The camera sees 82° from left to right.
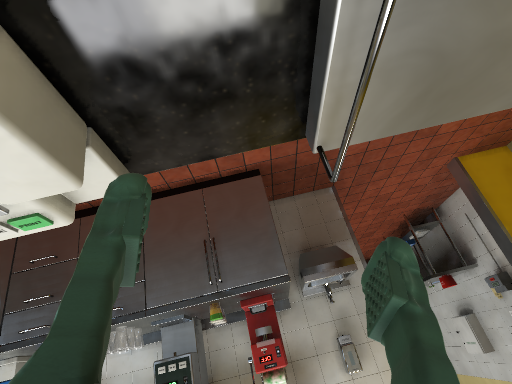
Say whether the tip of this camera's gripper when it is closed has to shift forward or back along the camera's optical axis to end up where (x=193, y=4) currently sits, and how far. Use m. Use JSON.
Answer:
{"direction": "forward", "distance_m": 0.183}

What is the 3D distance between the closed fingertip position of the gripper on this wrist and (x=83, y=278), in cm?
7.6

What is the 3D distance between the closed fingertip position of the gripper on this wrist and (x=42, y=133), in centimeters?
29.1

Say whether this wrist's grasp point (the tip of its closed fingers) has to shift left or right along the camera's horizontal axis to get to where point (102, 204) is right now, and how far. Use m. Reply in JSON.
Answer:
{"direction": "left", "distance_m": 0.058}

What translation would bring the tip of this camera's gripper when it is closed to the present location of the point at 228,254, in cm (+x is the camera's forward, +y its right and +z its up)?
(177.6, -18.2, -38.8)

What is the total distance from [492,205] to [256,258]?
2.287m

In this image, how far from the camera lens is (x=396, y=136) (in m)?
2.332

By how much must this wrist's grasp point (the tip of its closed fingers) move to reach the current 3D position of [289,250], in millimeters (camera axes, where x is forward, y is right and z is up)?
(2456, 293, -498)

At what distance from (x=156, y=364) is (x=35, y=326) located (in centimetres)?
77.0

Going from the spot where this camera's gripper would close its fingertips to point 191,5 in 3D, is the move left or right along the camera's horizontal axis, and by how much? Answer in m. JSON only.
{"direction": "left", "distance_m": 0.073}

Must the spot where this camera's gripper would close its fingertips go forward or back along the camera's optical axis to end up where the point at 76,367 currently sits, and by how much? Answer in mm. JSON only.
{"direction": "back", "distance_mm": 79}

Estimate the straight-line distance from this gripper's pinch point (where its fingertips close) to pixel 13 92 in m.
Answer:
0.292

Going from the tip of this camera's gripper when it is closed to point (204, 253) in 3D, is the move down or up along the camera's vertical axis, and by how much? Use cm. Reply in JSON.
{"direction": "down", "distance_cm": 38.5}

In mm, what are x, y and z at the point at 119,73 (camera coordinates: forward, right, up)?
(367, -171, 148)

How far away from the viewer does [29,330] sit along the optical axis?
5.728 feet

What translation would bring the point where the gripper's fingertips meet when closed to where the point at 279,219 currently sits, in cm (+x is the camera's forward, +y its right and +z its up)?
(260.1, 21.6, -23.8)

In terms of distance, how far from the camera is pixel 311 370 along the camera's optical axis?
2.156 m

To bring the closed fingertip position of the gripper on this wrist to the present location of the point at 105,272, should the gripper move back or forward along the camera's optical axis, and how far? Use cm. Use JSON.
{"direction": "back", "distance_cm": 5.5}

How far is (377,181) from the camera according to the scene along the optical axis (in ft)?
9.808

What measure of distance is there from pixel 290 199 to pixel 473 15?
8.215 ft
